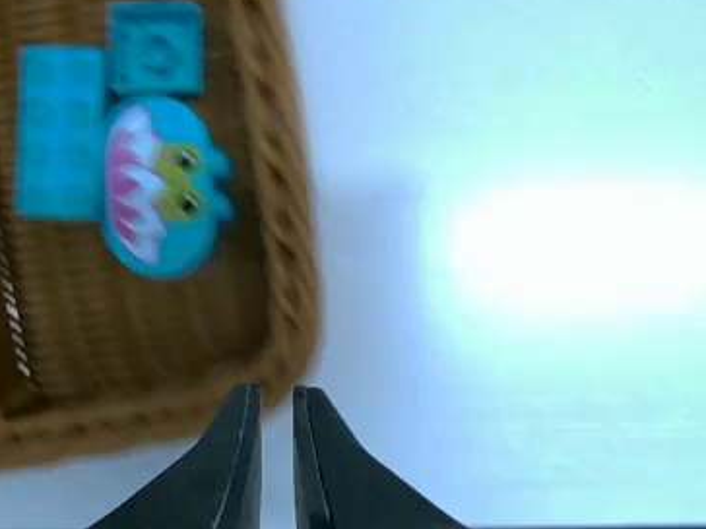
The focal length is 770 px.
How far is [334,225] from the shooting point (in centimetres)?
30.3

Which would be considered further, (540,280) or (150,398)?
(540,280)

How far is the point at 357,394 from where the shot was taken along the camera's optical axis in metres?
0.304

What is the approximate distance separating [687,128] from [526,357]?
0.344ft

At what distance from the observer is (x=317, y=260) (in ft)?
0.804

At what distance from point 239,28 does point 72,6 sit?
0.323ft

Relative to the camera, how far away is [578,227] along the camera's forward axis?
0.984ft

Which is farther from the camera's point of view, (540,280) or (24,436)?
(540,280)

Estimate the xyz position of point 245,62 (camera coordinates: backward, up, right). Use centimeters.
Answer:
(-24.6, 6.5, -3.5)

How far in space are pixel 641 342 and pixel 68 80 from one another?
238 mm

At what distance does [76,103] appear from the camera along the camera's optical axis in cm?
27.6

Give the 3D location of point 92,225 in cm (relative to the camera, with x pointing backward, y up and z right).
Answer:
(-30.1, 1.6, -10.5)

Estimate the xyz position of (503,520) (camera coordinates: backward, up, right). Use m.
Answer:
(-0.302, -0.101, 0.059)

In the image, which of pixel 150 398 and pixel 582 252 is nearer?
pixel 150 398

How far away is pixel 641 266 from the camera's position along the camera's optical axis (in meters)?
0.299

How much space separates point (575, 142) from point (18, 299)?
0.747 feet

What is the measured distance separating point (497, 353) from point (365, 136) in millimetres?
99

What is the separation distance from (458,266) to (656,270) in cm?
7.4

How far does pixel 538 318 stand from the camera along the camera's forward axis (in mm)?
301

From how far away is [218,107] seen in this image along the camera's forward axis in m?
0.299

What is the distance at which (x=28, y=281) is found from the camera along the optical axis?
0.302 metres
